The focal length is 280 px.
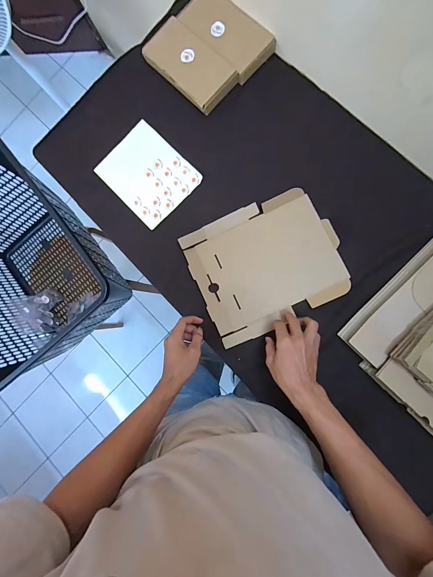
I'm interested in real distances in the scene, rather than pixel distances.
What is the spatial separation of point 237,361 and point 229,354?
0.79 inches

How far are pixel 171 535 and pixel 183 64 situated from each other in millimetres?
787

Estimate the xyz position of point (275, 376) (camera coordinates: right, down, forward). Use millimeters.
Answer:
(100, 147, 462)

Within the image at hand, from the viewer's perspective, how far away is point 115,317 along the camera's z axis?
137.9 cm

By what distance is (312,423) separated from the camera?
1.348 ft

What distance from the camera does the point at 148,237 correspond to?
0.609m

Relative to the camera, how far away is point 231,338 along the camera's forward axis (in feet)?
1.867

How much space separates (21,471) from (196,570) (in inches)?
76.55

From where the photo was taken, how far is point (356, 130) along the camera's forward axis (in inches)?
21.86

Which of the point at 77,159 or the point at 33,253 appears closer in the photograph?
the point at 77,159

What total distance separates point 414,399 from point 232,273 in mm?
399

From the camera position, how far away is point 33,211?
96.1 centimetres

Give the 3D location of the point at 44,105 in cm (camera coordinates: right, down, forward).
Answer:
(-99.3, -105.7, 159.2)

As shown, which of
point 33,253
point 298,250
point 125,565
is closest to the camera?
point 125,565

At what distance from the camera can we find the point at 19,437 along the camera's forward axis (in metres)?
1.536

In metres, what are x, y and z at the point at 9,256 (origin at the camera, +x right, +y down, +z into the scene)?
(-0.745, -0.117, 0.993)

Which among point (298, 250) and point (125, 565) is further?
point (298, 250)

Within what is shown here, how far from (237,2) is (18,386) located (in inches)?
71.10

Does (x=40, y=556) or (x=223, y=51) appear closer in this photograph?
(x=40, y=556)

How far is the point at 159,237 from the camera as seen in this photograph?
60.4 centimetres

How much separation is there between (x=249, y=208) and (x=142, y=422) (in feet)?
1.465

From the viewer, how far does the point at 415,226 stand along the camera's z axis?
21.36 inches

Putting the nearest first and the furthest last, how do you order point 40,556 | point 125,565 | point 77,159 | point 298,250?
point 125,565, point 40,556, point 298,250, point 77,159
